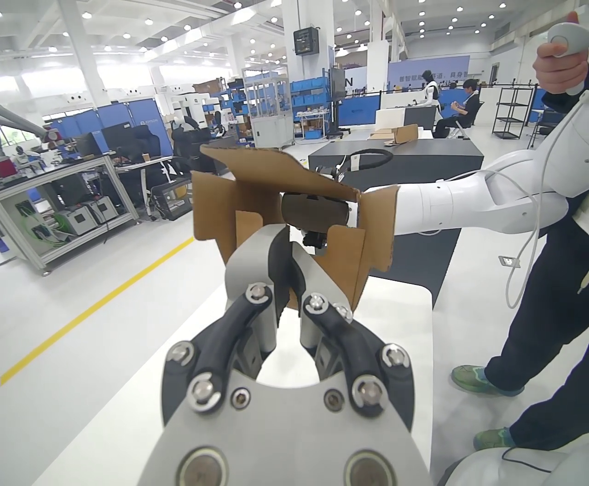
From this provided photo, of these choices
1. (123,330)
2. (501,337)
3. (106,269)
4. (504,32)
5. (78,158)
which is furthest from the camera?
(504,32)

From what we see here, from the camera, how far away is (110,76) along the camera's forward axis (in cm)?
529.4

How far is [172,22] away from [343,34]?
4.830m

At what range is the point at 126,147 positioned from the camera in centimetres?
264.2

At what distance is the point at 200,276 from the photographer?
1867 mm

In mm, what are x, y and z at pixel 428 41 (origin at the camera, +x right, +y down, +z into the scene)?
(4000, -5829, 5713)

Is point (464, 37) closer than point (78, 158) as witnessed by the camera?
No

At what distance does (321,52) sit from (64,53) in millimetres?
6274

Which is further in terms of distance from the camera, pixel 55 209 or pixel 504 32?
pixel 504 32

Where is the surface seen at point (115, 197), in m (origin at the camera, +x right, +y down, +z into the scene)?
(-2.291, -0.653, 2.835)

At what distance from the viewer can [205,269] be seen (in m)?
1.947

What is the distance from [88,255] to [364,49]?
27.800 feet

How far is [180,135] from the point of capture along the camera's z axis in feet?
12.339

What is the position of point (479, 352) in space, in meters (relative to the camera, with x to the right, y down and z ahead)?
(0.987, 0.547, 1.062)

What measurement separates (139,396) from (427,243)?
4.092 feet

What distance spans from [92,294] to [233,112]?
598.0 cm

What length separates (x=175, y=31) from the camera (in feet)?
18.630

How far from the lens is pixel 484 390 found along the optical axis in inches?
35.02

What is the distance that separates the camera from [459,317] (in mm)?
1252

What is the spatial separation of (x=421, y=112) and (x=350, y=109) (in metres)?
4.562

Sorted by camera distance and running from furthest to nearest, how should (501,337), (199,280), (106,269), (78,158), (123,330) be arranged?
(78,158)
(106,269)
(199,280)
(123,330)
(501,337)

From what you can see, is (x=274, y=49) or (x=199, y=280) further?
(x=274, y=49)

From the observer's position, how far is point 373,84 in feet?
20.322
